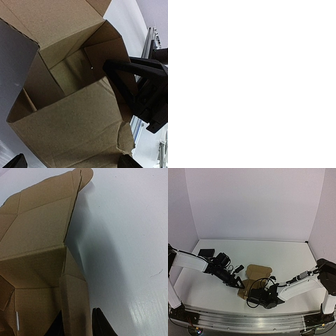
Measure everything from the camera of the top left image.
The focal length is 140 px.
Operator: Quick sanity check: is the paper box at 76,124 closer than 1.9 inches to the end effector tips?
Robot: yes
